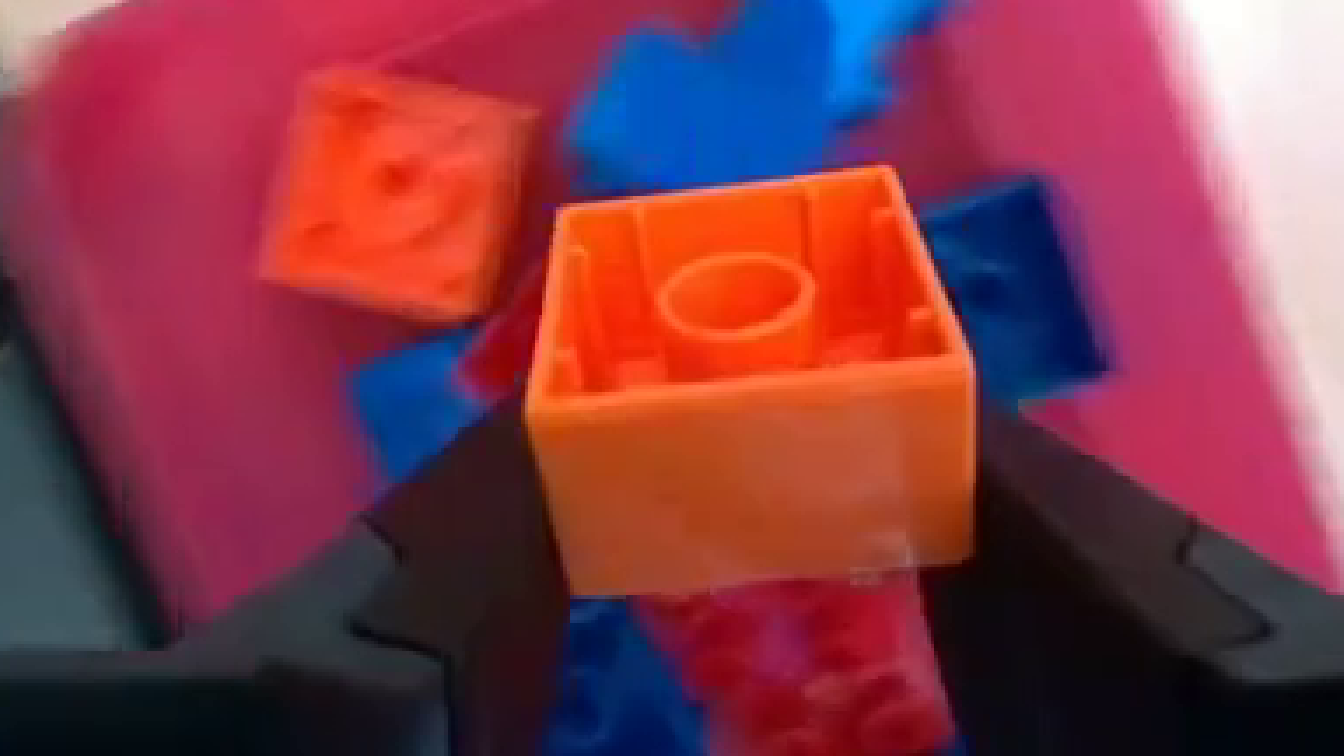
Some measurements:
Tapping the blue block seen at (995, 236) on its right edge sends it which way, away from the centre or toward the centre of the image? toward the centre
If you extend the line from the orange cube seen at (785, 449) through the blue block seen at (995, 236) beyond the blue block seen at (995, 236), does it keep heading left or right horizontally? right
If a portrait-mode effect kept the foreground crisp and blurred the background, which of the orange cube seen at (785, 449) or the blue block seen at (995, 236) would end up sharper? the orange cube
